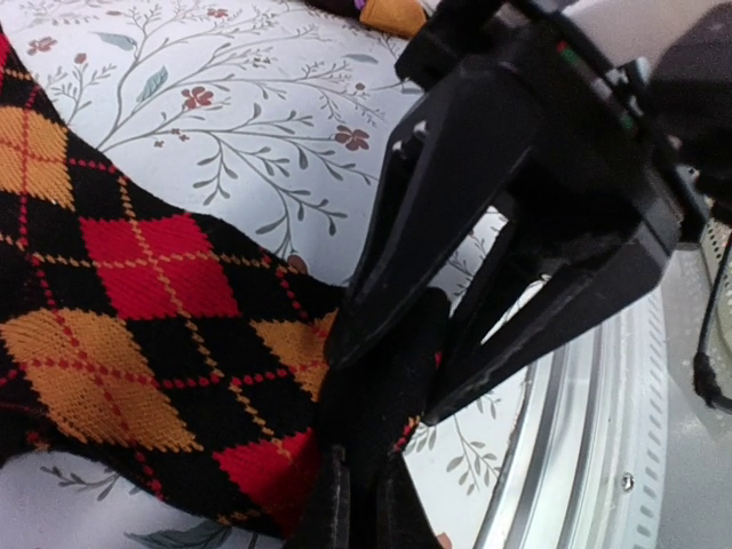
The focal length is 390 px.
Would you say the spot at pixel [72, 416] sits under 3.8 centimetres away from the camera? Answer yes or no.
no

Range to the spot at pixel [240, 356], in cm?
10 centimetres

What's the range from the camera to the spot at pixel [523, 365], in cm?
9 centimetres

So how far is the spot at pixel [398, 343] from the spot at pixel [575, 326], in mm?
46 millimetres

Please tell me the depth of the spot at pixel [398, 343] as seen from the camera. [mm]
102 millimetres

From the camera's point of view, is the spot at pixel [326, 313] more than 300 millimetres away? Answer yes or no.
no

